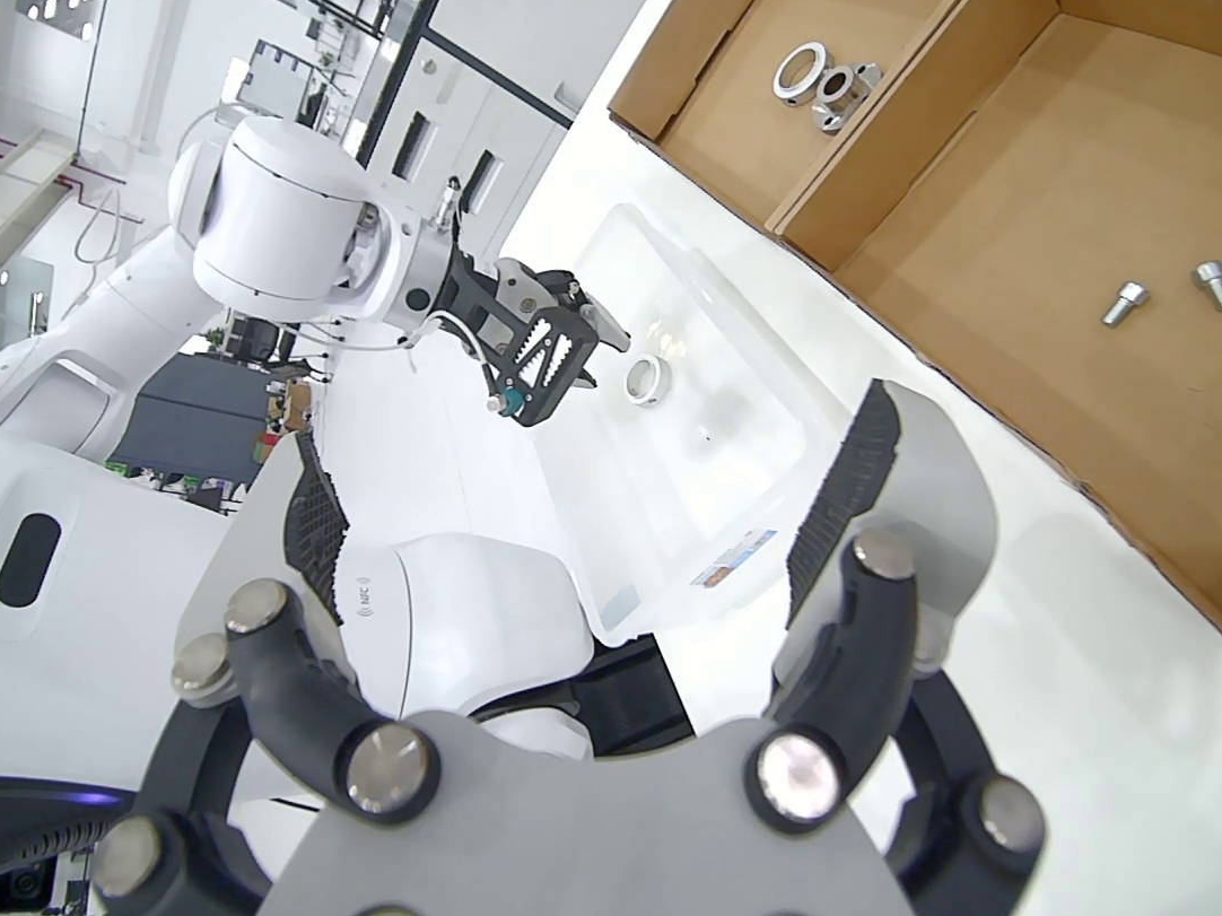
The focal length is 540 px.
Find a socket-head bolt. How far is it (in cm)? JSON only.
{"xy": [1125, 304], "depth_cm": 23.9}
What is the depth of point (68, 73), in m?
5.090
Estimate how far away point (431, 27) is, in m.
0.838
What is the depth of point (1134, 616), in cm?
21.6
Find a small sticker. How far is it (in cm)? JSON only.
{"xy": [738, 556], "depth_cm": 33.2}
